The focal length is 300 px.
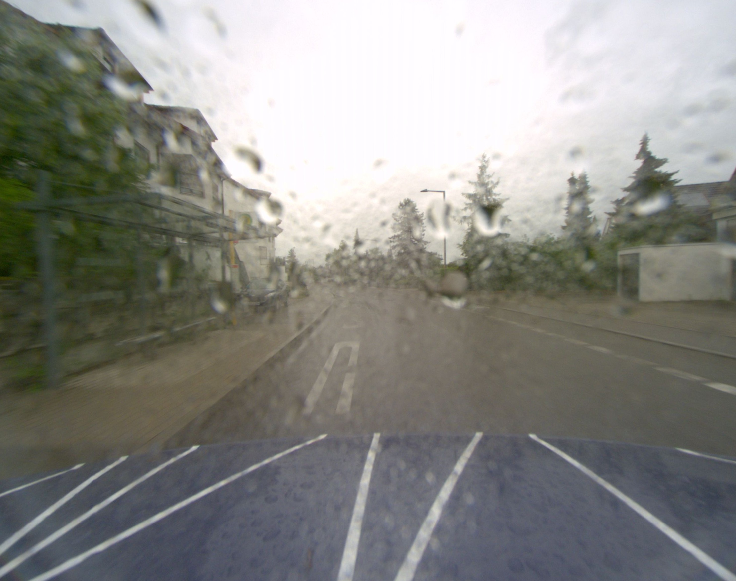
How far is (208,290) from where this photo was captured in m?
9.34

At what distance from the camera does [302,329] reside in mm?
9317

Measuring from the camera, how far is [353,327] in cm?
1031

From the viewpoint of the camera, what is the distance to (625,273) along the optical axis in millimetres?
15453

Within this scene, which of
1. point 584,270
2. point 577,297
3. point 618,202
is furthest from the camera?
point 618,202

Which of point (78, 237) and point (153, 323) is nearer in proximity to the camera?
point (78, 237)

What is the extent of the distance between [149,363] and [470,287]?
21383 millimetres

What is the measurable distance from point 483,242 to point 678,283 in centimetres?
1188

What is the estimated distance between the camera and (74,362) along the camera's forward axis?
4656 mm

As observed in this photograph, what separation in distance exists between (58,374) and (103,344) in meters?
0.87

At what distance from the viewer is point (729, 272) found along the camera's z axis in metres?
11.8

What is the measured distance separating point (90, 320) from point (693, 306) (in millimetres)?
18626

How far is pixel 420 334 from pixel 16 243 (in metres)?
8.02

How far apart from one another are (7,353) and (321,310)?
36.5 ft

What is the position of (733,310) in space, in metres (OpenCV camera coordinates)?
(12.88, 0.71, 10.22)

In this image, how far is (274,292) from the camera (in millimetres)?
13106

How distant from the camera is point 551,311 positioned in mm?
11469

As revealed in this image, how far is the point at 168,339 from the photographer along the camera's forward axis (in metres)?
5.50

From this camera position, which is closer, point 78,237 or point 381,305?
point 78,237

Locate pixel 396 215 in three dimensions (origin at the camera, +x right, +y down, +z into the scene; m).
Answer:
(4.50, -11.70, 46.38)

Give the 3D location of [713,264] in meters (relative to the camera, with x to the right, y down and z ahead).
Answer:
(14.38, -1.08, 12.06)

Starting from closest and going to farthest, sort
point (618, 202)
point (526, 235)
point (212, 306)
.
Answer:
point (212, 306)
point (526, 235)
point (618, 202)

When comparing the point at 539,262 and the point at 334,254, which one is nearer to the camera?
the point at 539,262
